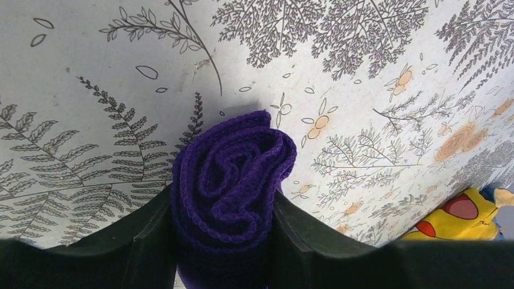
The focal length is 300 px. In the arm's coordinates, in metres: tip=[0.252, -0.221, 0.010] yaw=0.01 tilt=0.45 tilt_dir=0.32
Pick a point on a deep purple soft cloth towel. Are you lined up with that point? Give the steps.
Deep purple soft cloth towel: pixel (234, 164)
Spot straight below the gripper: (213, 173)
Error right in the image ≈ 0.001 m
Error up in the image ≈ 0.026 m
Image right, in the arm's axes = (cos(yaw), sin(yaw)) = (cos(0.01), sin(0.01)) = (1.000, 0.010)
Image up, in the arm's axes = (-sin(yaw), cos(yaw)) = (-0.010, 1.000)
Move = error right × image right + error up × image up = 0.001 × (1.000, 0.010) + 0.026 × (-0.010, 1.000) = (0.001, 0.026) m
Target = tip + move = (0.252, -0.221) + (0.001, 0.026) = (0.253, -0.195) m
Distance to move = √(0.001² + 0.026²) = 0.026 m
Lined up (within 0.02 m)? 0.026 ≥ 0.02, so no
